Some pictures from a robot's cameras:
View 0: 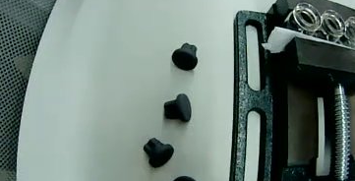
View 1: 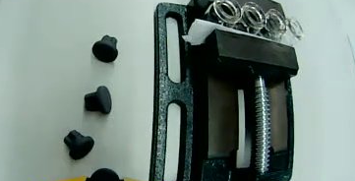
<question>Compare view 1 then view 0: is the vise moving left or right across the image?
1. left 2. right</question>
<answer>2. right</answer>
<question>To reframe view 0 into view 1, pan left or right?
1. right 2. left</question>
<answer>1. right</answer>
